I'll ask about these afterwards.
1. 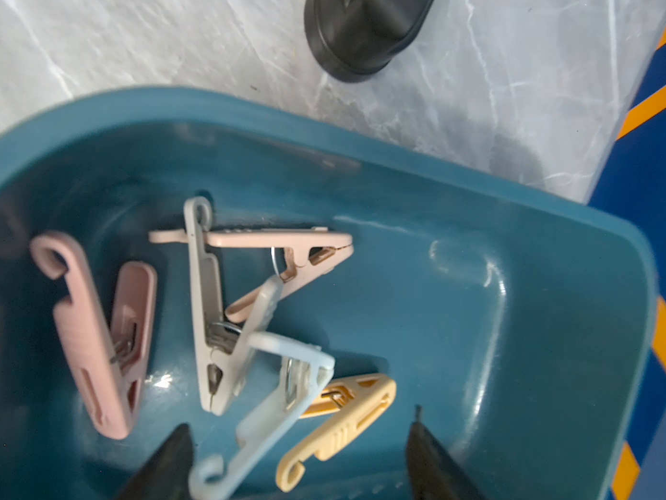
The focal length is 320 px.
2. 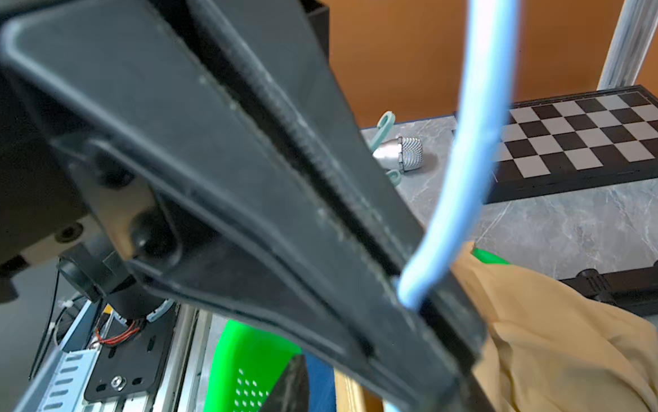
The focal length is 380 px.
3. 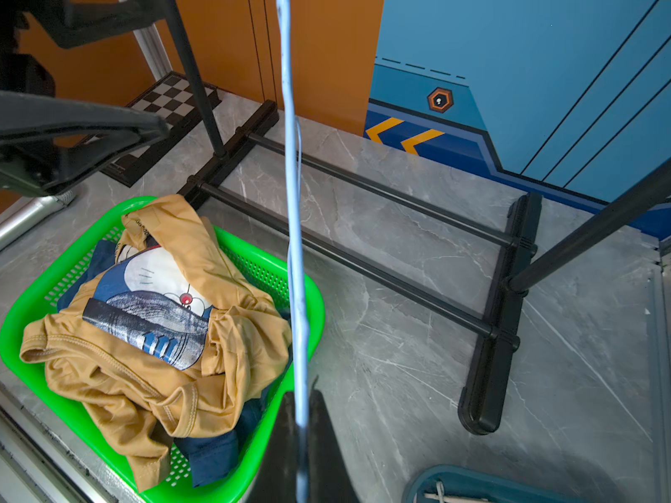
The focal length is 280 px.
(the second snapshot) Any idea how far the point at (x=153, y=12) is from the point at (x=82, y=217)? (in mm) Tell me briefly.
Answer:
Roughly 60 millimetres in a straight line.
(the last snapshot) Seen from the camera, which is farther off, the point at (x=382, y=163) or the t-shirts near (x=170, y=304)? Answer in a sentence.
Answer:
The point at (x=382, y=163) is deeper.
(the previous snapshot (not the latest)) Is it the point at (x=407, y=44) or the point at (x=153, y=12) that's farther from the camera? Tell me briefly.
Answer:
Farther: the point at (x=407, y=44)
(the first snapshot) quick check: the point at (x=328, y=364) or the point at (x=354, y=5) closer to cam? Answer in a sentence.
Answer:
I'd say the point at (x=354, y=5).
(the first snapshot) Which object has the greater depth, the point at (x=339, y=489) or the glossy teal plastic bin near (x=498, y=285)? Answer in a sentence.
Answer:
The glossy teal plastic bin near (x=498, y=285) is further.
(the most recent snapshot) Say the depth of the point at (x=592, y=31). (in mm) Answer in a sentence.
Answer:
It's about 410 millimetres away.
